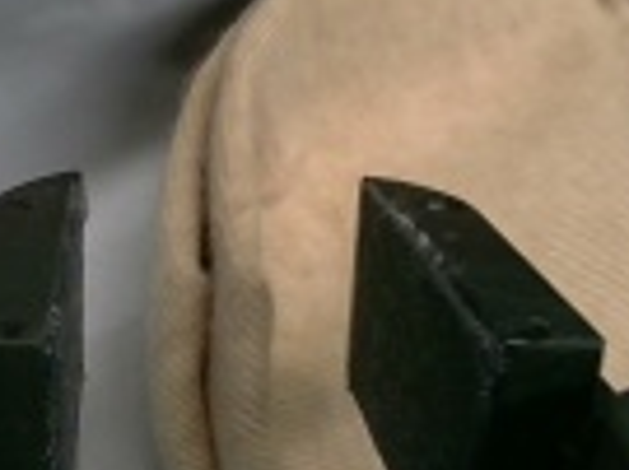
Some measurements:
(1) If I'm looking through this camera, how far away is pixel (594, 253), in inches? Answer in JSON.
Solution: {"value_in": 5.4}
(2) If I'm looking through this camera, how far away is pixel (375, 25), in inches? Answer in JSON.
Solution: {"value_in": 5.3}
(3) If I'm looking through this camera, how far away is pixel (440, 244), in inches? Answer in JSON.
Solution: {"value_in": 3.5}
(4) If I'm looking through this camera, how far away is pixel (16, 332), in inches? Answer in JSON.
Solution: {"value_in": 2.8}
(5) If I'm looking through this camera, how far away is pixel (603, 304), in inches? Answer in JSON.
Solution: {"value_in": 5.3}
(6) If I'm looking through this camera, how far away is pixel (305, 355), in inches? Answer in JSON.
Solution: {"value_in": 4.2}
